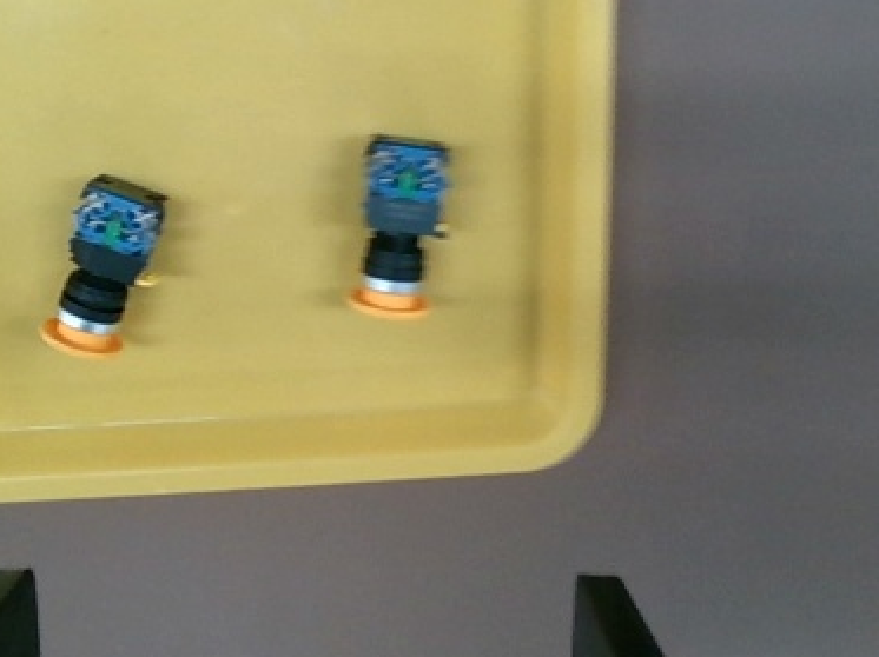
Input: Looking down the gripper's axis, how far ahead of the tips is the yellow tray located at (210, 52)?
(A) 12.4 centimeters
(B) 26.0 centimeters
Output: B
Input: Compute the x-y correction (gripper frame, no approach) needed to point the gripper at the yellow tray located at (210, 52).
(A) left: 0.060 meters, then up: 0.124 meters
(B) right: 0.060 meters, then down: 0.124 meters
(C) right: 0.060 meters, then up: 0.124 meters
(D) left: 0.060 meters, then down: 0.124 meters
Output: A
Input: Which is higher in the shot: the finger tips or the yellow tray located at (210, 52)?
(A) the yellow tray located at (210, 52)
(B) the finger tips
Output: A
